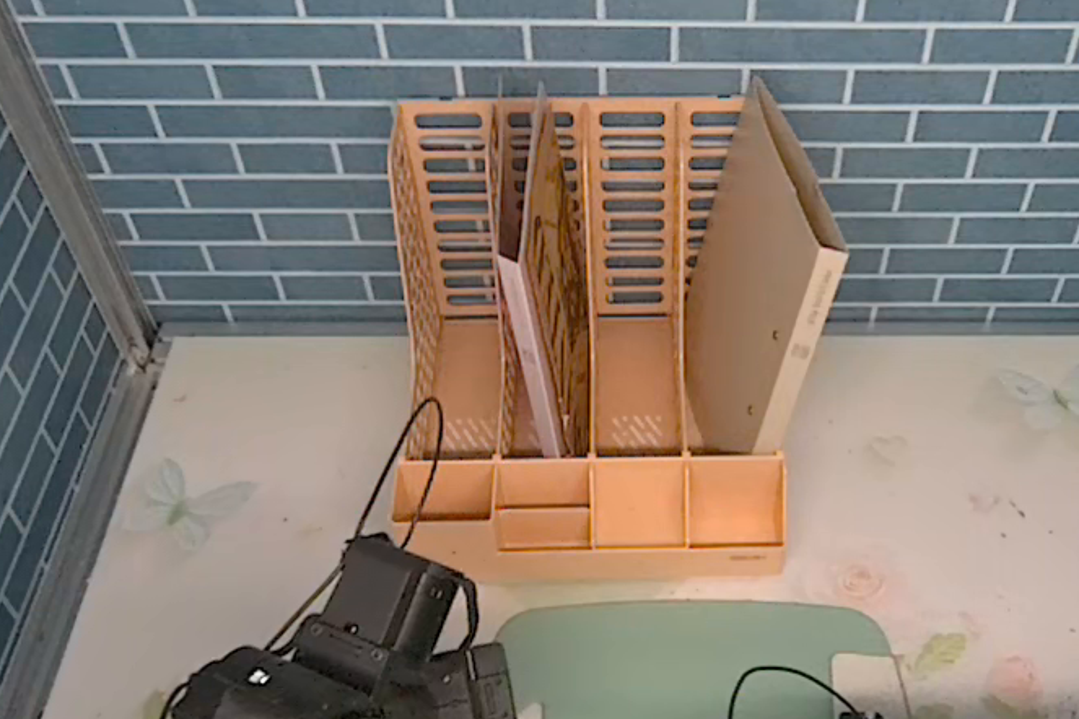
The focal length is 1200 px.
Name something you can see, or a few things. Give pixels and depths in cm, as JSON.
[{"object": "wooden file organizer", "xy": [547, 334], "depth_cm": 95.2}, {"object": "book in organizer", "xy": [541, 290], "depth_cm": 91.1}]
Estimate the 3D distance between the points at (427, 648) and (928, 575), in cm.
53.7
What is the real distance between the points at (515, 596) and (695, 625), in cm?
15.8
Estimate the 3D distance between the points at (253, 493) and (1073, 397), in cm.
79.6
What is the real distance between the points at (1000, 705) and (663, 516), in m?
0.321
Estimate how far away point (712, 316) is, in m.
1.127
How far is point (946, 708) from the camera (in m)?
0.968
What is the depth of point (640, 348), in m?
1.210
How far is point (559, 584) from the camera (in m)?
1.034
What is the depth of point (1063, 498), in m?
1.112
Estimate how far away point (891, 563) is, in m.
1.058
